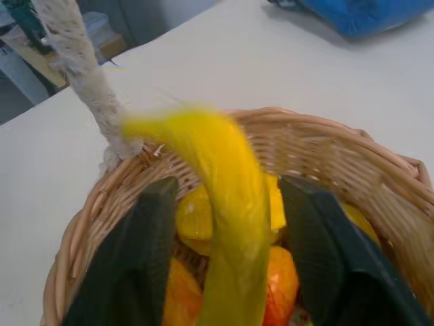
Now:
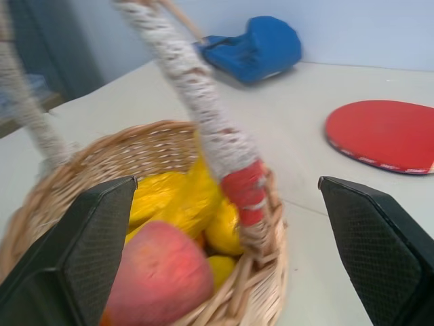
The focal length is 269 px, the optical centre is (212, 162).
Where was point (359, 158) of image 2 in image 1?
out of view
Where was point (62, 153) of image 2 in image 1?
[131, 141]
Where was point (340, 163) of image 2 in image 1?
out of view
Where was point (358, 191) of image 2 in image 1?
on the gripper
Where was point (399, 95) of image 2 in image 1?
out of view
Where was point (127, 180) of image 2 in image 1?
on the gripper
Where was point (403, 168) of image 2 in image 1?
out of view
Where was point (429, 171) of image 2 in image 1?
out of view
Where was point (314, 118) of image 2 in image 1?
out of view
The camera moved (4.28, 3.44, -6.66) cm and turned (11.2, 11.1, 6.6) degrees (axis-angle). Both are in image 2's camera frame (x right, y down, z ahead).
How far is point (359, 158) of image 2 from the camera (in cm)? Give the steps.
Same point in image 1: out of view, so can't triangulate
Estimated depth ≈ 32.9 cm
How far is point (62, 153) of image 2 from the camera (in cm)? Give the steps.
Same point in image 1: (131, 141)
Lens distortion: small
With the camera's turn undone = (131, 141) rotated by (-11.2, -11.1, -6.6) degrees = (70, 208)
Disparity in y = 208 − 153 = 55 px
Pixels from centre = 208 − 162 = 46 px
Depth = (focal length × move down − pixels from centre × move ahead) / disparity = (269 × 3.44 − 46 × (-6.66)) / 55 = (925.36 − (-306.36)) / 55 = 1231.72 / 55 = 22.4 cm
